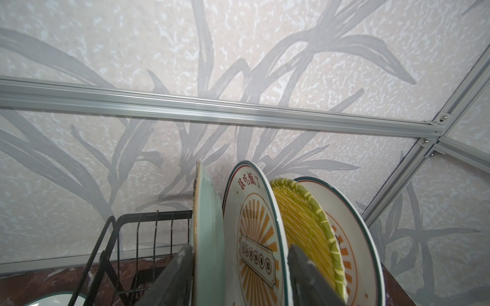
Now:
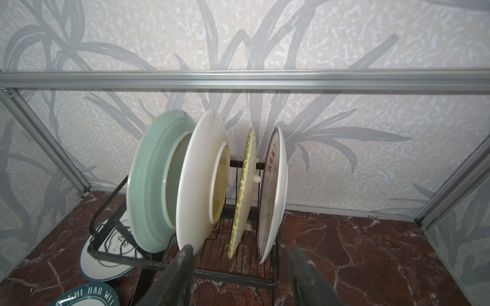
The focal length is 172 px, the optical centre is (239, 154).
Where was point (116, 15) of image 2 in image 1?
out of view
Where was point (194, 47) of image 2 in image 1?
[180, 67]
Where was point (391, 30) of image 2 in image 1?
[361, 85]
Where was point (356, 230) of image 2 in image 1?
hidden
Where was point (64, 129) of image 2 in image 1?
out of view
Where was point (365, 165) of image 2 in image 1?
hidden
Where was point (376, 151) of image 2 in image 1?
[337, 178]
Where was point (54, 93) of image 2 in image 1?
out of view
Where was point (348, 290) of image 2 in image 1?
out of view
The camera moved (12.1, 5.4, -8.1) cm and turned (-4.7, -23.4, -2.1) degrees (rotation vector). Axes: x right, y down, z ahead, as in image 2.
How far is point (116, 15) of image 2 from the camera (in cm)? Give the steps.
Same point in image 1: out of view, so can't triangulate
Estimated depth ≈ 35.3 cm
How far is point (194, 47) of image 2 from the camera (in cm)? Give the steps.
Same point in image 1: (180, 67)
Lens distortion: small, but non-square pixels can throw off triangulation
Estimated depth ≈ 36.6 cm
